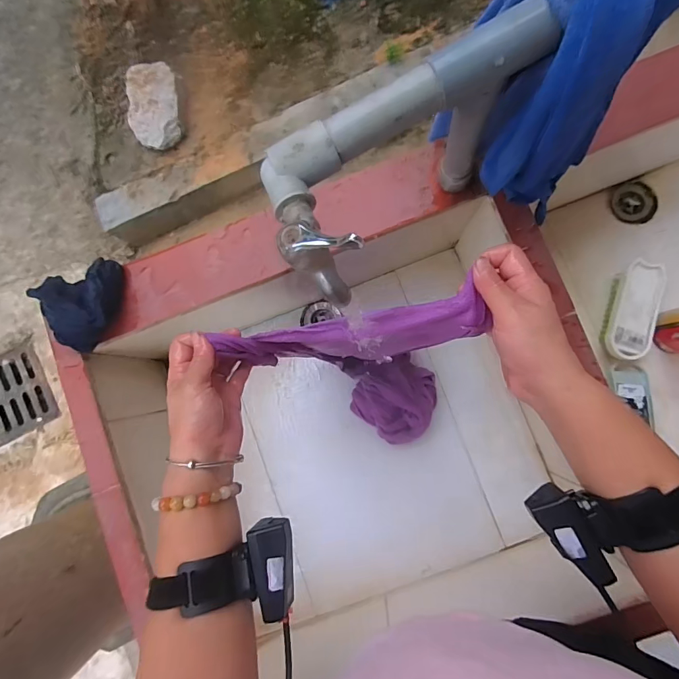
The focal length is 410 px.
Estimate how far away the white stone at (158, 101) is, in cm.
134.6
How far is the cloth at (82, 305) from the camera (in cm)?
47.9
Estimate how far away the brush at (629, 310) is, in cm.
59.5
